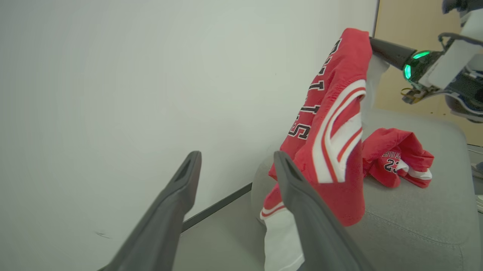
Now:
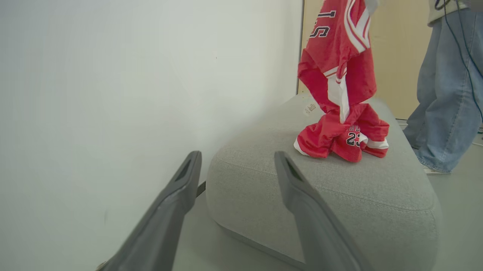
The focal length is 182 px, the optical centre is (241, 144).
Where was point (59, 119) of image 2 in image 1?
[160, 122]
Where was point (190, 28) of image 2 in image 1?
[256, 52]
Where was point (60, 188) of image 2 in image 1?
[153, 168]
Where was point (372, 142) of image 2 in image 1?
[413, 171]
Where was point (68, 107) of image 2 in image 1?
[166, 114]
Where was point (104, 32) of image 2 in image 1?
[194, 62]
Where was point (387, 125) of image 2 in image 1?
[431, 157]
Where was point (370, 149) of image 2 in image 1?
[412, 178]
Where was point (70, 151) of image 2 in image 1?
[163, 144]
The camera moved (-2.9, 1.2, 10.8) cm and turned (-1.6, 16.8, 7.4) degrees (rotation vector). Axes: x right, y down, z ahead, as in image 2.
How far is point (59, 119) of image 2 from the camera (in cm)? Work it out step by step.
Match in image 1: (160, 122)
Lens distortion: too large to triangulate
Depth by eye ~ 41.2 cm
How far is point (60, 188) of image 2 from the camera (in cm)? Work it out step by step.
Match in image 1: (153, 168)
Lens distortion: too large to triangulate
Depth by eye ~ 43.5 cm
